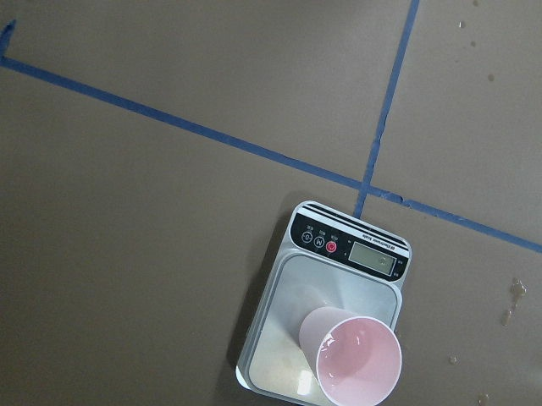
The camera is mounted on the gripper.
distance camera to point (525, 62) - 50 cm
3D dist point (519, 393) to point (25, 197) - 62 cm
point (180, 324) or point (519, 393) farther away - Point (519, 393)
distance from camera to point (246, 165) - 43 cm
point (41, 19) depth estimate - 39 cm
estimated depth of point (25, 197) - 38 cm
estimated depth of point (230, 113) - 43 cm
